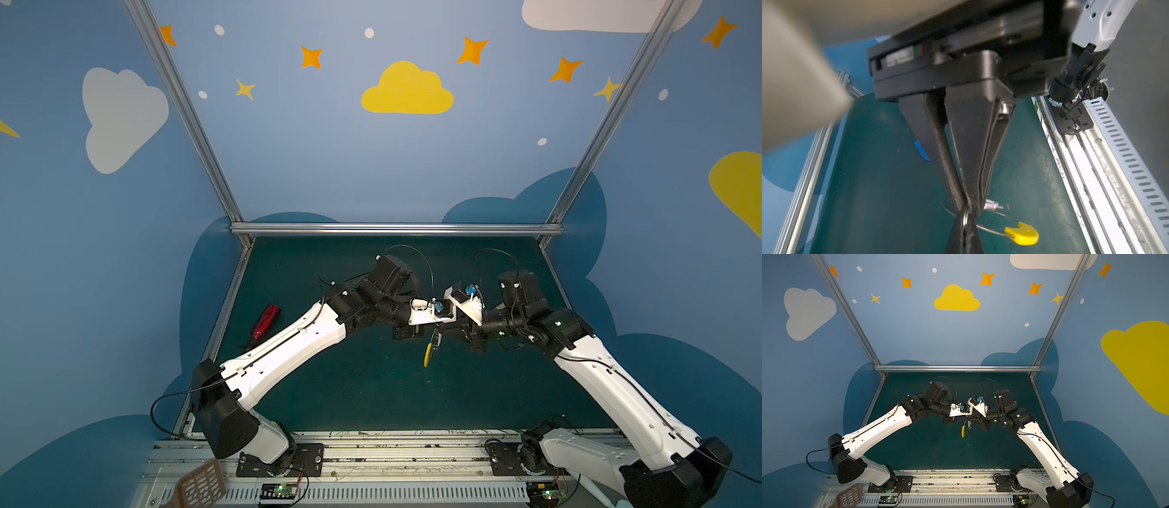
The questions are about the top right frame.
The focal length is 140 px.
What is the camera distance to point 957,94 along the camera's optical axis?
68mm

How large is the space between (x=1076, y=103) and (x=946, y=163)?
1.307 ft

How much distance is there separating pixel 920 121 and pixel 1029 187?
1.047ft

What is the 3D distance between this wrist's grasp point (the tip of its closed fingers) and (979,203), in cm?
1.8

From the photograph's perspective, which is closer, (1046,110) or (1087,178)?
(1087,178)

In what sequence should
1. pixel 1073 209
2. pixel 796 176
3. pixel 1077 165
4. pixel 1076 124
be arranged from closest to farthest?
pixel 1073 209 → pixel 1077 165 → pixel 1076 124 → pixel 796 176

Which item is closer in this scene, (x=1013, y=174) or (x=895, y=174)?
(x=1013, y=174)

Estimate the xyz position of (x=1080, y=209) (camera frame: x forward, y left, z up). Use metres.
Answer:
(0.286, -0.240, -0.128)

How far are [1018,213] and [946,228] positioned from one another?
16.8cm

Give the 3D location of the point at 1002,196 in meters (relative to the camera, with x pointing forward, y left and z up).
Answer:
(0.332, -0.094, -0.121)

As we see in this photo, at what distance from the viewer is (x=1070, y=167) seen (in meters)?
0.314

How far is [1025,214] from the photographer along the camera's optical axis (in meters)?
0.307

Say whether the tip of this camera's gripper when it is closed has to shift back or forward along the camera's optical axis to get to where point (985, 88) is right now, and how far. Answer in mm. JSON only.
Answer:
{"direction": "back", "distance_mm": 32}

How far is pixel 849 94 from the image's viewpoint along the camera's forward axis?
0.616 m

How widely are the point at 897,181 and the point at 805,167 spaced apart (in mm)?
297

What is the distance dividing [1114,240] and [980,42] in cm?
39.1

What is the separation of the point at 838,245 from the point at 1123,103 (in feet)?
2.678

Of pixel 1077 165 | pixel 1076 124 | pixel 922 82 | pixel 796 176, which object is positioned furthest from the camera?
pixel 796 176

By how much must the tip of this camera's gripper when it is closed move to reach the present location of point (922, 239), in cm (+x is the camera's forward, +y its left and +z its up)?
(25.1, 9.4, -17.2)

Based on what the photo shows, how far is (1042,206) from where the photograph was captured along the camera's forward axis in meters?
0.304

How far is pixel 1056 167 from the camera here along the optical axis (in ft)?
1.063

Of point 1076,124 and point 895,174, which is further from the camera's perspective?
point 895,174

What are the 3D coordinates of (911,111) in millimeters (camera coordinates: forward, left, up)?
(82, 29, 15)

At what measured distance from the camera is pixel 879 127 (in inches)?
20.88

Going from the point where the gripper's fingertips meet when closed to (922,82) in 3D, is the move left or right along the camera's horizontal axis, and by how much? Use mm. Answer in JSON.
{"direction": "left", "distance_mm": 19}

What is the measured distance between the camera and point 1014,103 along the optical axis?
0.333 ft

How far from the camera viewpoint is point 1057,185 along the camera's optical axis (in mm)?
310
